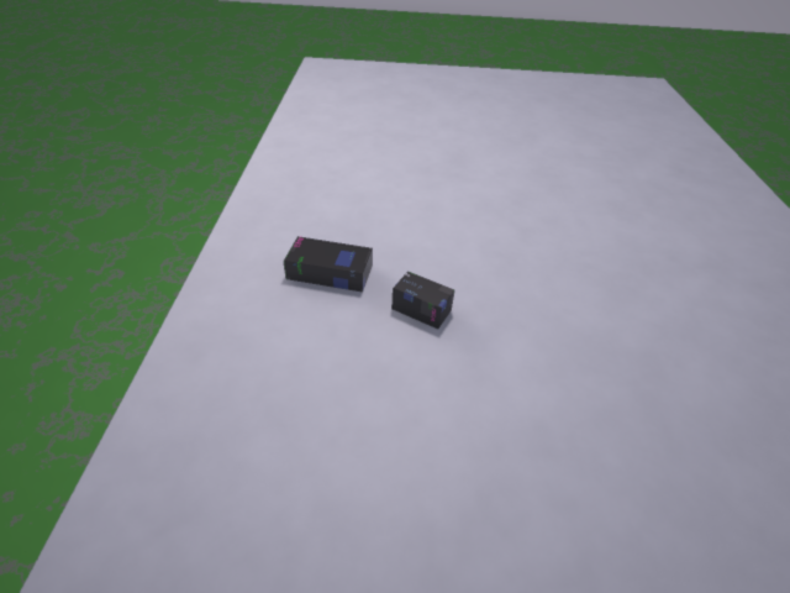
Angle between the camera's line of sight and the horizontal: 44 degrees
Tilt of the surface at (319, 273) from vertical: 1 degree
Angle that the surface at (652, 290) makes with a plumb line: 90 degrees
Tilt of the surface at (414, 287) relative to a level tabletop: 0 degrees
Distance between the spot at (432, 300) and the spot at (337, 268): 123 millimeters
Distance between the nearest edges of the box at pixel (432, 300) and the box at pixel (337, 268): 44 millimeters
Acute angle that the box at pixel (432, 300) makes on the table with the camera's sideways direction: 30 degrees
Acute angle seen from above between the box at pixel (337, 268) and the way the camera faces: 81 degrees
